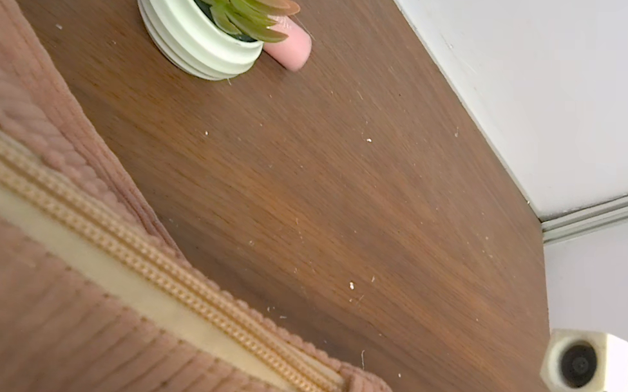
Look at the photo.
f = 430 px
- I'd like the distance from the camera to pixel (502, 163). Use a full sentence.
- In this image, the depth of pixel (502, 163) is roughly 68.8 centimetres.
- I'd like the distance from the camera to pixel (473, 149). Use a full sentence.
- In this image, the depth of pixel (473, 149) is roughly 60.8 centimetres.
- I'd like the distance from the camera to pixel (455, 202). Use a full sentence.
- In this image, the depth of pixel (455, 202) is roughly 50.3 centimetres.
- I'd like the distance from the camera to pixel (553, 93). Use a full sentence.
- In this image, the depth of pixel (553, 93) is roughly 57.1 centimetres.
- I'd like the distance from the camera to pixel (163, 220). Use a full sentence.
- In this image, the depth of pixel (163, 220) is roughly 24.1 centimetres.
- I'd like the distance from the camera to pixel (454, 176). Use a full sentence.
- In this image, the depth of pixel (454, 176) is roughly 52.3 centimetres.
